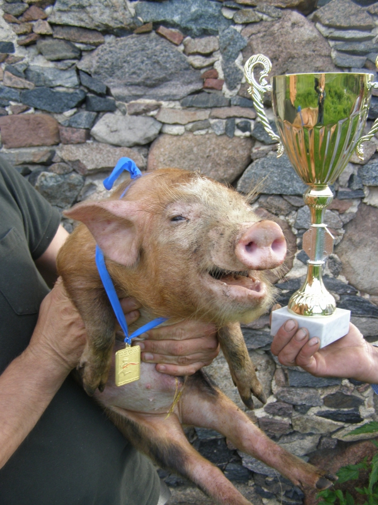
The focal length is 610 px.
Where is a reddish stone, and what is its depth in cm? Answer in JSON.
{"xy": [73, 135], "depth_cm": 127.8}
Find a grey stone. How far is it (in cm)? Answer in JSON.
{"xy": [145, 71], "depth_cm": 123.8}
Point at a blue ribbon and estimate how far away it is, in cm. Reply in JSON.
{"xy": [101, 260], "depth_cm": 81.0}
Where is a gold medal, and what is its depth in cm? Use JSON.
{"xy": [127, 365], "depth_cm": 81.6}
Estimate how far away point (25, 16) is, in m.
1.20
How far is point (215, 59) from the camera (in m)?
1.24
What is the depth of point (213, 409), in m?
0.97
